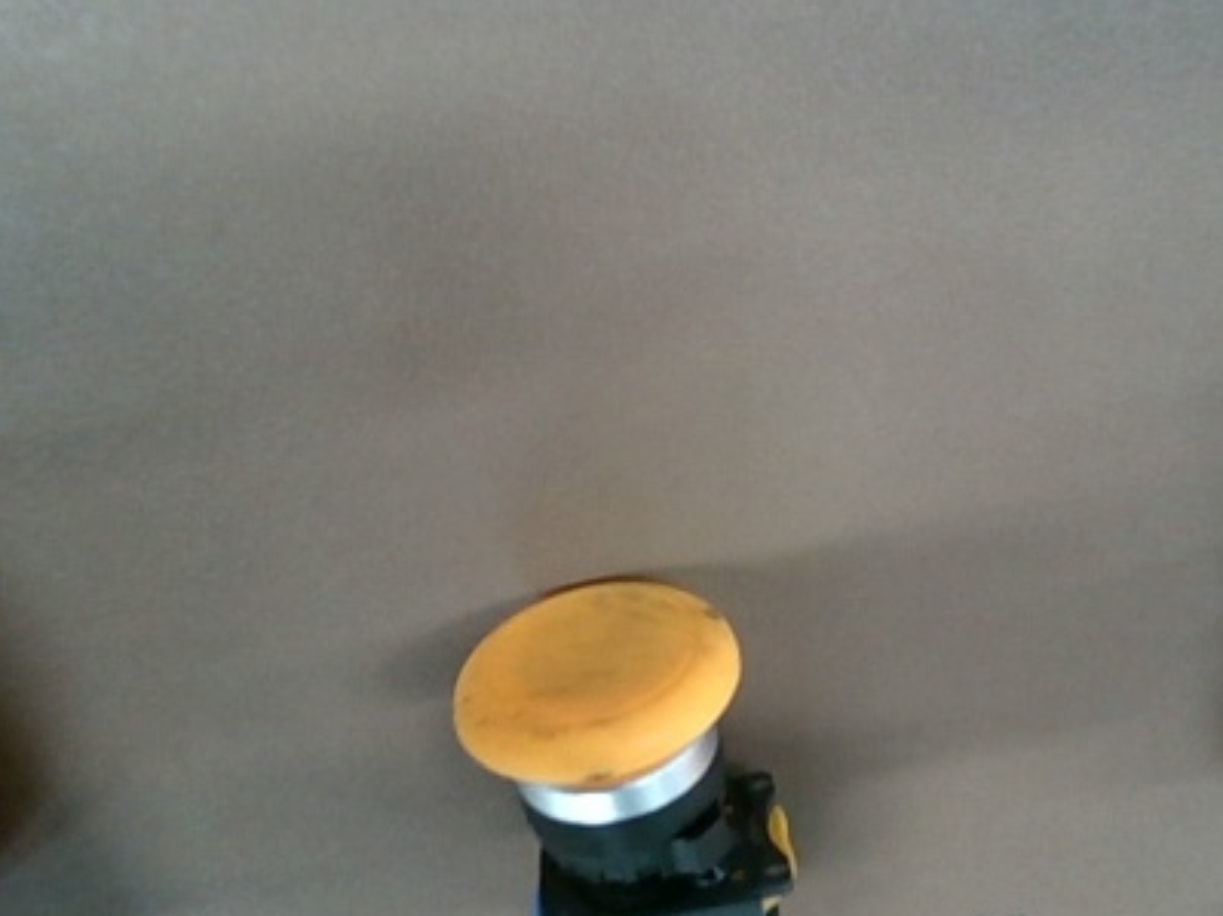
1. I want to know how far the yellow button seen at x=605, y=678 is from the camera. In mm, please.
About 157 millimetres.
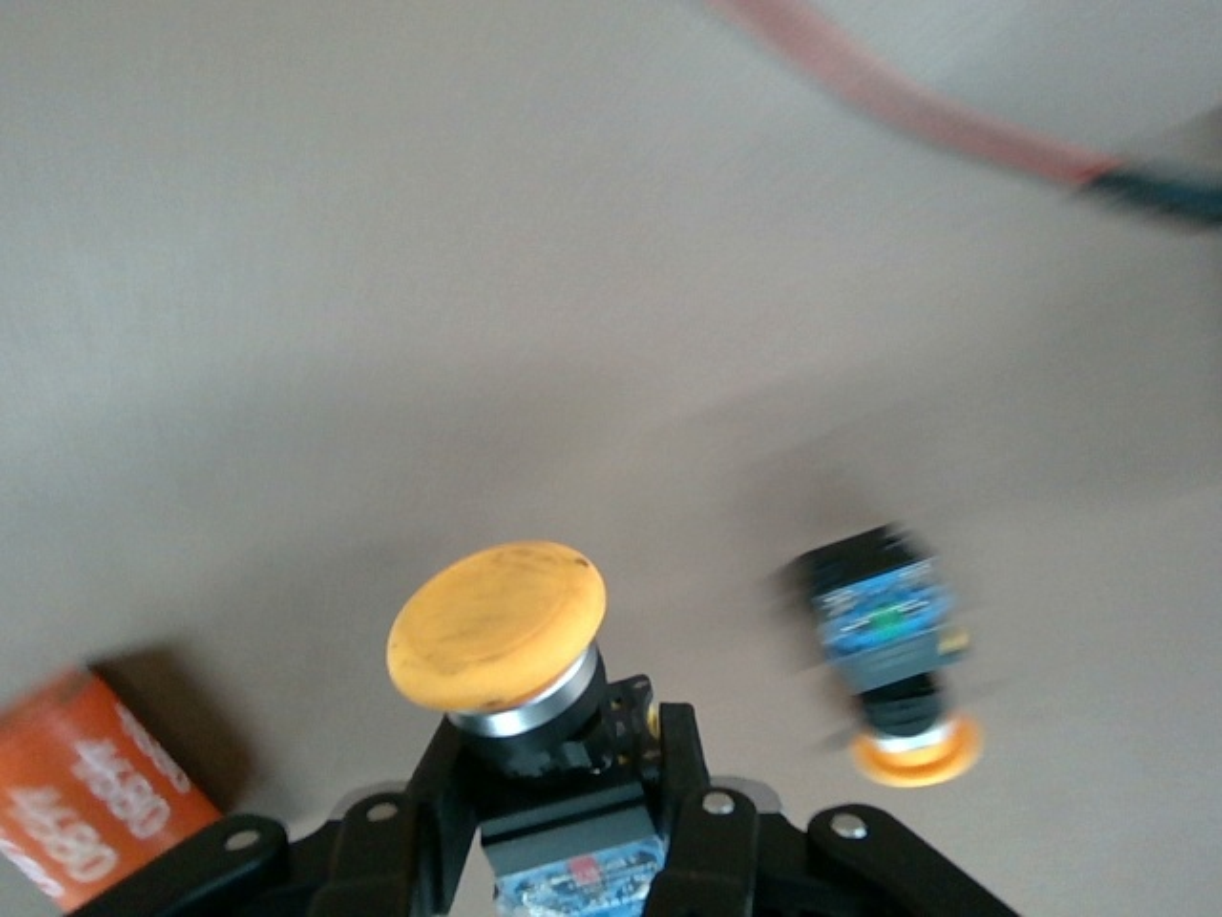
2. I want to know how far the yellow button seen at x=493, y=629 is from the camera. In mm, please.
About 120 millimetres.
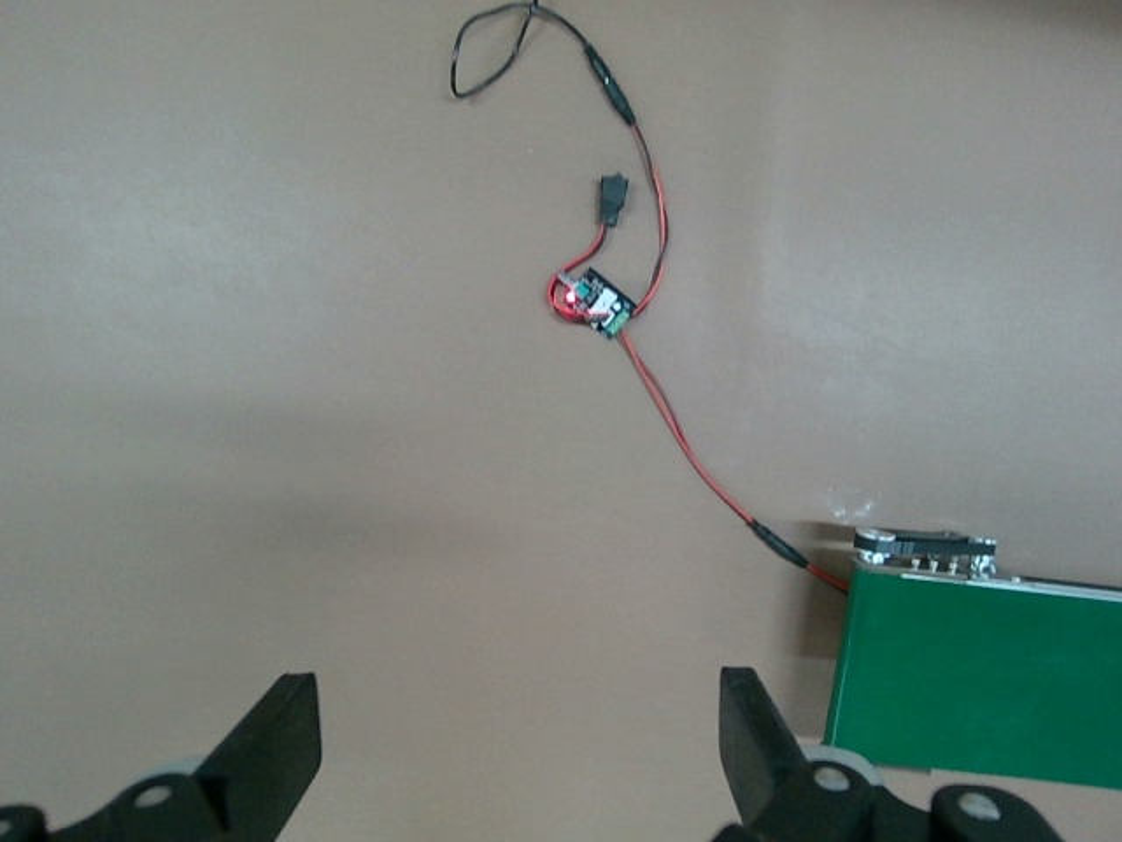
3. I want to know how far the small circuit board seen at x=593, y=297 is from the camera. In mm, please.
About 534 millimetres.
